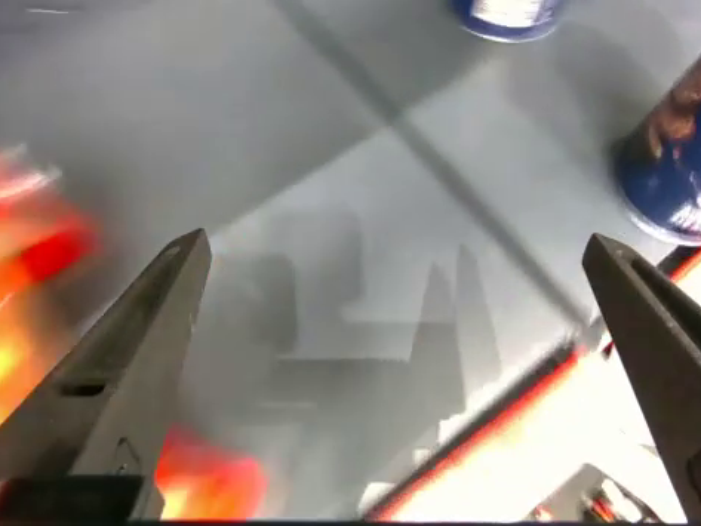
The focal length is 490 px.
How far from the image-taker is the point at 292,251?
22.9 centimetres

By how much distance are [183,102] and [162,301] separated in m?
0.19

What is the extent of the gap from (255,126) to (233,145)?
0.02 m

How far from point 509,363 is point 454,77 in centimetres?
15.7

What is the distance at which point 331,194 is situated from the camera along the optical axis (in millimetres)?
240

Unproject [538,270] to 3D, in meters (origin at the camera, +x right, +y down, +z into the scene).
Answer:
(0.088, 0.004, 0.225)

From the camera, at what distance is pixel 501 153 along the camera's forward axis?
249 millimetres

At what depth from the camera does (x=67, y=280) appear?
223 mm

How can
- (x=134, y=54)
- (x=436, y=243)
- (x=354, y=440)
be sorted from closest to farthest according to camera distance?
(x=354, y=440)
(x=436, y=243)
(x=134, y=54)

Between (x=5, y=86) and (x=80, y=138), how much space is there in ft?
0.18

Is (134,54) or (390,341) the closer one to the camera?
(390,341)

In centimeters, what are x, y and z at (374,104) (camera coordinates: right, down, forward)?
(1.3, -8.4, 26.0)

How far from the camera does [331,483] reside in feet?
0.62

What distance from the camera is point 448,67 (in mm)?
269

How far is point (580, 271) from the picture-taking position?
22.5cm

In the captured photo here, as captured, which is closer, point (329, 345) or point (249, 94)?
point (329, 345)

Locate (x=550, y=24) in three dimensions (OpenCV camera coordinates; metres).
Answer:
(0.115, -0.137, 0.277)

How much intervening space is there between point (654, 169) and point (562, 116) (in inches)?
2.45

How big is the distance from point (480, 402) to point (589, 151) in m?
0.14

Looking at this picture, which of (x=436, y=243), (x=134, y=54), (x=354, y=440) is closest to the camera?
(x=354, y=440)

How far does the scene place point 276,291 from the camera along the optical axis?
0.22m

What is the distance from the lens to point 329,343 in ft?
0.70

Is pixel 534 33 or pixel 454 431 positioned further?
pixel 534 33
